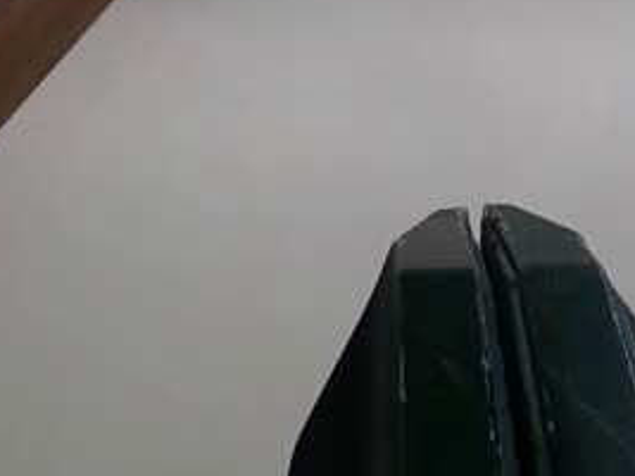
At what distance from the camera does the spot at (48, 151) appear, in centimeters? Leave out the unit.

20.6

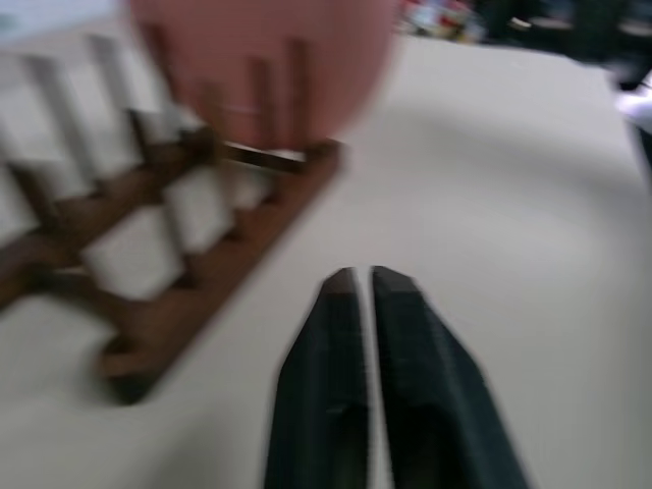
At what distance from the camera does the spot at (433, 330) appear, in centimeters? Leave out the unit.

7.2

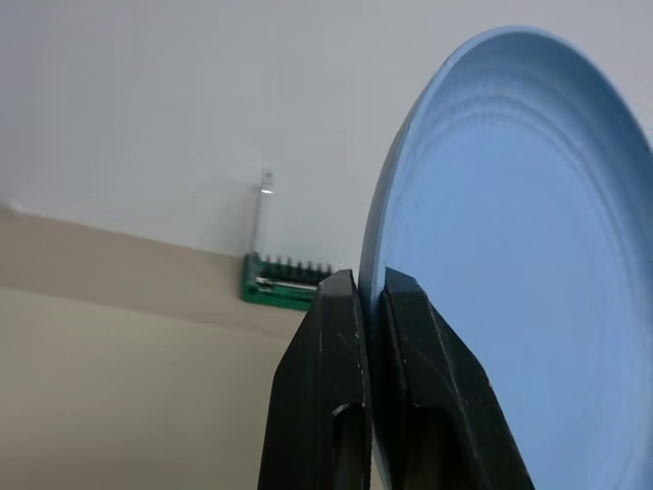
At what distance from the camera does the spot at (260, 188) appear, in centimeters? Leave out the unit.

60.5

